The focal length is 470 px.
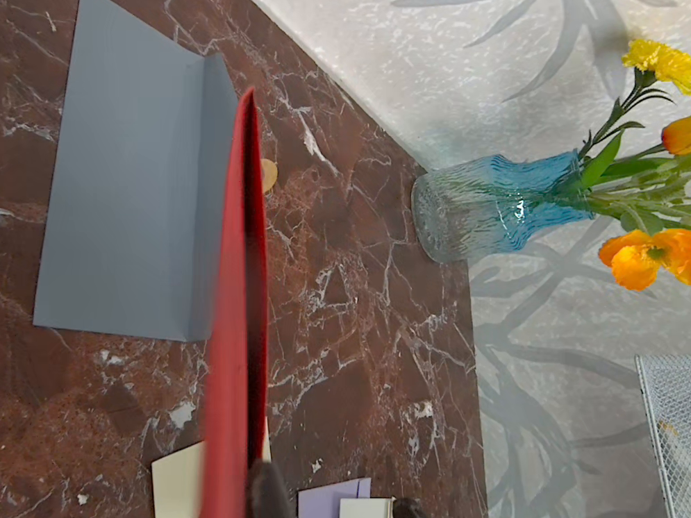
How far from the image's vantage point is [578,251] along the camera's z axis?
2.814ft

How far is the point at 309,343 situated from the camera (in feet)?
1.459

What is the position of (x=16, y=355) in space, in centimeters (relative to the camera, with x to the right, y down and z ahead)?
(-17.5, 4.9, 22.2)

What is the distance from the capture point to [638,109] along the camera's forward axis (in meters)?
0.608

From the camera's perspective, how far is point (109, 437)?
0.262m

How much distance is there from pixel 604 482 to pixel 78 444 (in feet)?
2.420

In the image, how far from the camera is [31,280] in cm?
23.3

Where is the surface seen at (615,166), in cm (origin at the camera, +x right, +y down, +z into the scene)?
(29.7, -10.2, 60.6)

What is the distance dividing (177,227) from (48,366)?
0.412 ft

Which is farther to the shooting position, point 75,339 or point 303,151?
point 303,151

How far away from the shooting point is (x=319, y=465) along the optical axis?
43.0 centimetres

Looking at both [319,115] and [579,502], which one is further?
[579,502]

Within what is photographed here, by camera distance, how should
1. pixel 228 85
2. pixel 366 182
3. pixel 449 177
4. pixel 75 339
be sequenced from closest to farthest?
pixel 75 339 → pixel 228 85 → pixel 366 182 → pixel 449 177

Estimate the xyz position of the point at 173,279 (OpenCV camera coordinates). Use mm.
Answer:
(-123, 14, 316)

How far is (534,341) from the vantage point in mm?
852

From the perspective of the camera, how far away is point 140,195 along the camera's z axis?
0.302 m

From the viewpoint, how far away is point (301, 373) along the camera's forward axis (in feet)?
1.397

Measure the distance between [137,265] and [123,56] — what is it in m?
0.144

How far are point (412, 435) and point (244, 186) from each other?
541mm

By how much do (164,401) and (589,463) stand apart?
679 mm

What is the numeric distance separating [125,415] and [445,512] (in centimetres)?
47.0

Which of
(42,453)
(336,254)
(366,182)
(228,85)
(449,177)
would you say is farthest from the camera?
(449,177)

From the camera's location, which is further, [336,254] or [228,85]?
[336,254]
